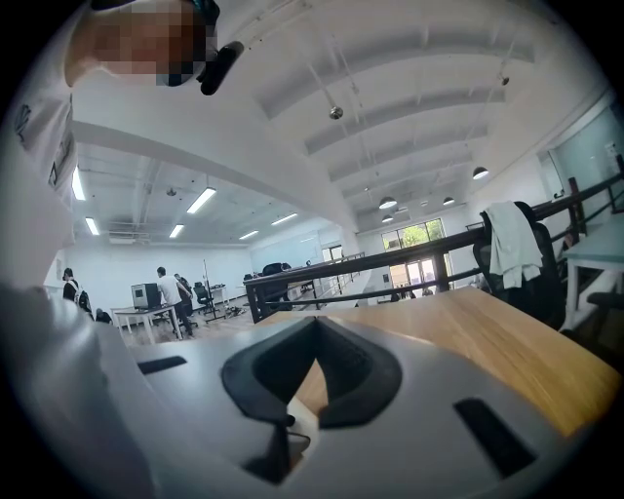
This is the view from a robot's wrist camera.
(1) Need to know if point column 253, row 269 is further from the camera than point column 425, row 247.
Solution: Yes.
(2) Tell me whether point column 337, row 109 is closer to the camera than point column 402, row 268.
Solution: Yes.
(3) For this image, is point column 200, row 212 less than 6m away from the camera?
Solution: Yes.
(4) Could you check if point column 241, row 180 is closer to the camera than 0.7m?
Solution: No.
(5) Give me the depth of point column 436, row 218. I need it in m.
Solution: Approximately 5.36m.
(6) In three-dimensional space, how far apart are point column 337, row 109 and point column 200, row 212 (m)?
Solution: Approximately 4.78m.
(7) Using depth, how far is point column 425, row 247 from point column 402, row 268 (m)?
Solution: Approximately 6.26m.
